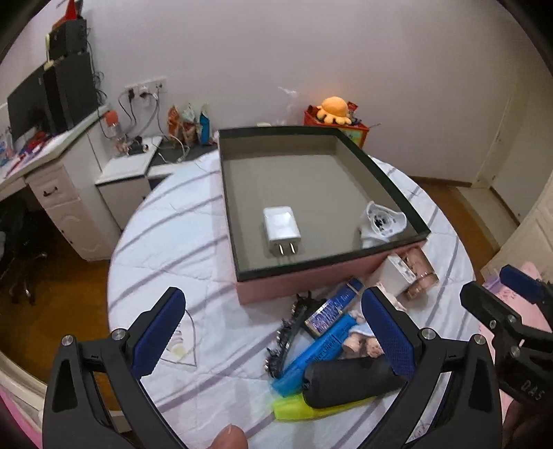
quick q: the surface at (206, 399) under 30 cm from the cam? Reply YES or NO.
YES
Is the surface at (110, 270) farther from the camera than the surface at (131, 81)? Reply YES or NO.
NO
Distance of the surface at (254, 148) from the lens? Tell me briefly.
Close to 37.7 cm.
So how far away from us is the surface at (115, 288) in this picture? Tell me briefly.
Estimated at 19.5 cm.
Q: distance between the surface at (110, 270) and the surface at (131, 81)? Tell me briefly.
Close to 114.4 cm.
